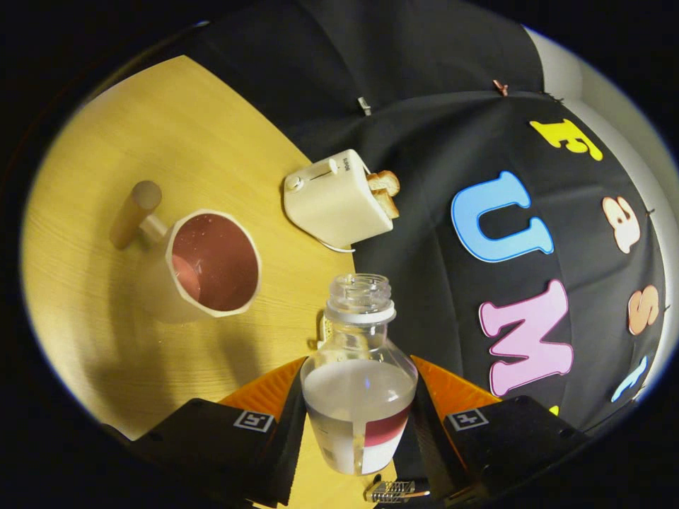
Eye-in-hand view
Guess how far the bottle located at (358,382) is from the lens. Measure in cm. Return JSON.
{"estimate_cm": 8.9}
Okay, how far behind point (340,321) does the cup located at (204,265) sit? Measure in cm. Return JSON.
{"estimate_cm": 9.9}
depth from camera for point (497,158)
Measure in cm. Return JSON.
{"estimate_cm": 62.9}
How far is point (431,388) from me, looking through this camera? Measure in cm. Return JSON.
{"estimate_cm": 9.0}
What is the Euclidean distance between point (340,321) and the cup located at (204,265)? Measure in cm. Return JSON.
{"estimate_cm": 16.5}
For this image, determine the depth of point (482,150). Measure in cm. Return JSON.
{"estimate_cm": 66.3}
